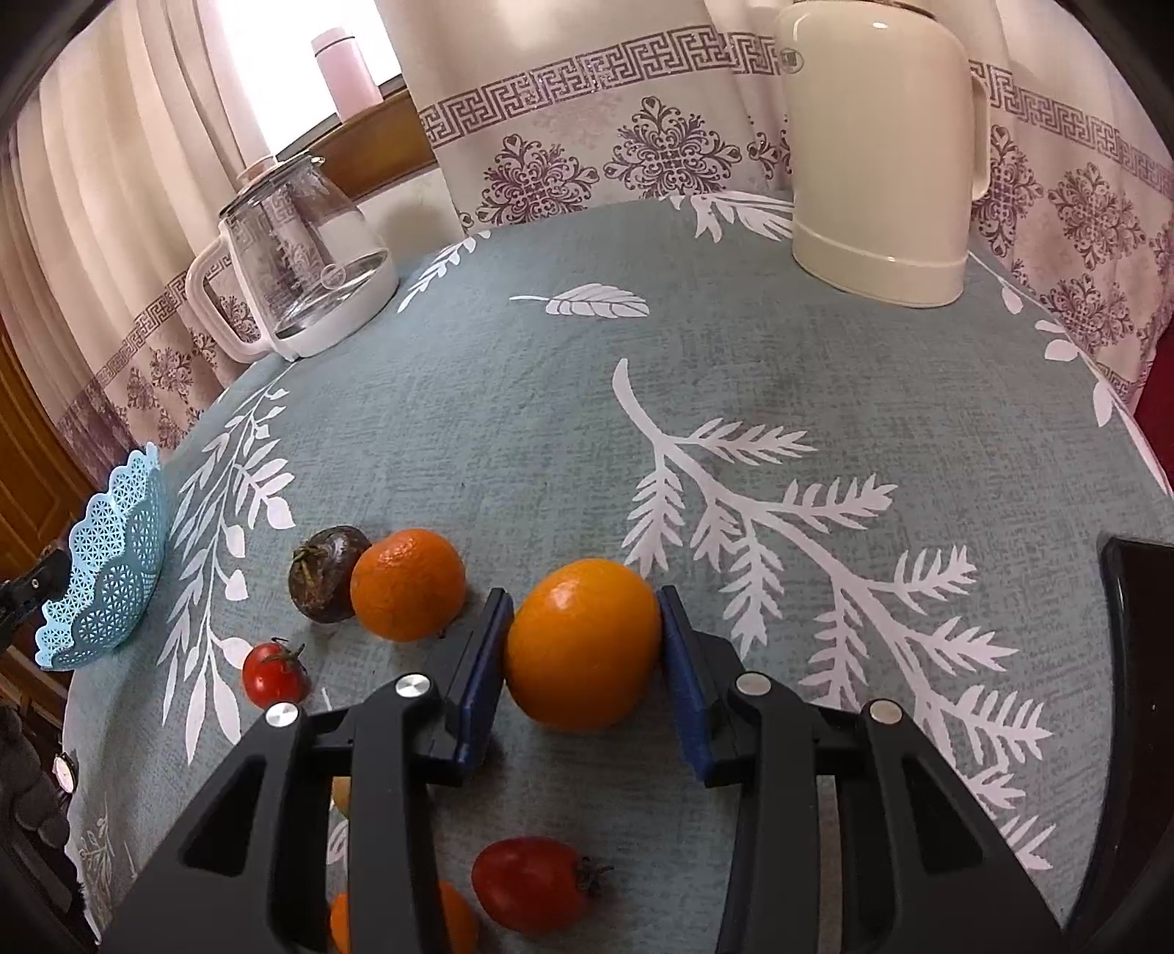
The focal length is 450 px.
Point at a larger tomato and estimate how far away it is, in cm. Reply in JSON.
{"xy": [532, 866], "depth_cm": 7.4}
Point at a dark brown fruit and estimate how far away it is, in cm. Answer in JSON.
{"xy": [323, 561], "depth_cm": 15.3}
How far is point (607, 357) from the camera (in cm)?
21.5
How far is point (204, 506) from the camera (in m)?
0.255
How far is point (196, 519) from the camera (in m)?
0.249
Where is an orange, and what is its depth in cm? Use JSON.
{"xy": [585, 637], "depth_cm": 9.5}
